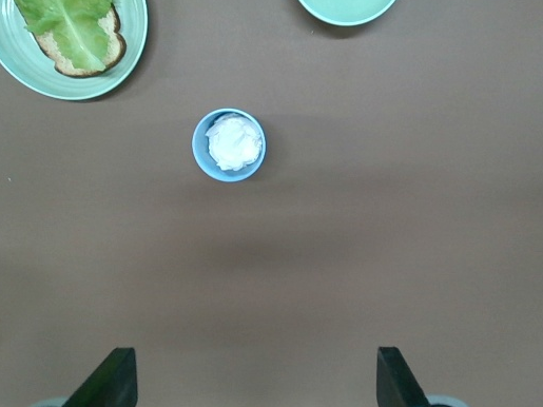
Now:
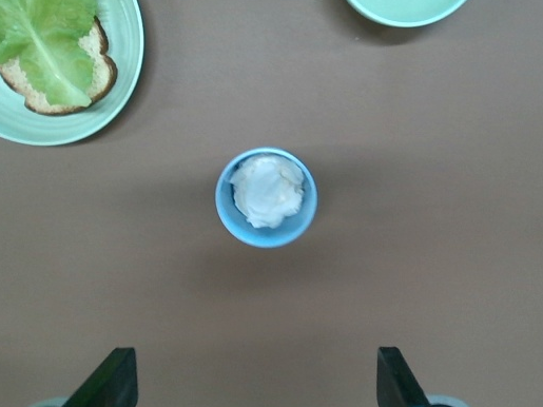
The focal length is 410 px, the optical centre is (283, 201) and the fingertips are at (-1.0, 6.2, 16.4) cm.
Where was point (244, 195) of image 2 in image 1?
[216, 146]
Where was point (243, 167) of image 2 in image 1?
[216, 124]
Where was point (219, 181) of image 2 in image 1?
[197, 133]
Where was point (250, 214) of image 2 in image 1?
[219, 160]
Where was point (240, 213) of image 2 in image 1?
[213, 159]
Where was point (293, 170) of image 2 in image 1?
[254, 129]
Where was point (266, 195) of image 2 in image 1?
[232, 147]
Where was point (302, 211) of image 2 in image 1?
[258, 160]
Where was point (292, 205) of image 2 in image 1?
[252, 155]
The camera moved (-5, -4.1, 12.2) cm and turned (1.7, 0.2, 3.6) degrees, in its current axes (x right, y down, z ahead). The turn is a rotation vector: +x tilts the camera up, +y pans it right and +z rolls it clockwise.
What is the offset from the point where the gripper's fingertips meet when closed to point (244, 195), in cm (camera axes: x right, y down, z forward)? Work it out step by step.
In image 1: (216, 146)
Lens distortion: small
Without the rotation = (216, 146) rotated by (-1.7, -0.2, -3.6) degrees = (212, 163)
Disparity in x = 212 - 244 = -32 px
Pixels from centre = 212 - 283 = -71 px
Depth = (focal length × move right - pixels from centre × move ahead) / disparity = (410 × (-5) - (-71) × 12.2) / (-32) = (-2050 - (-866.2)) / (-32) = -1183.8 / (-32) = 37.0 cm
Right of the camera = (x - centre x) × depth / focal length = (244 - 283) × 37.0 / 410 = -3.5 cm
Down from the camera = (y - centre y) × depth / focal length = (195 - 201) × 37.0 / 410 = -0.5 cm
Offset = (right, down, depth) - fingertips = (-3.5, -0.5, 37.0) - (-1.0, 6.2, 16.4) = (-2.5, -6.7, 20.6) cm
Between the fingers? no
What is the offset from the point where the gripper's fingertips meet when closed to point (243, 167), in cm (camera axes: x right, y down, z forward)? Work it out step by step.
In image 1: (216, 124)
Lens distortion: small
Without the rotation = (216, 124) rotated by (-1.7, -0.2, -3.6) degrees = (211, 141)
Disparity in x = 211 - 243 = -32 px
Pixels from centre = 211 - 283 = -72 px
Depth = (focal length × move right - pixels from centre × move ahead) / disparity = (410 × (-5) - (-72) × 12.2) / (-32) = (-2050 - (-878.4)) / (-32) = -1171.6 / (-32) = 36.6 cm
Right of the camera = (x - centre x) × depth / focal length = (243 - 283) × 36.6 / 410 = -3.6 cm
Down from the camera = (y - centre y) × depth / focal length = (167 - 201) × 36.6 / 410 = -3.0 cm
Offset = (right, down, depth) - fingertips = (-3.6, -3.0, 36.6) - (-1.0, 6.2, 16.4) = (-2.6, -9.2, 20.2) cm
Between the fingers? no
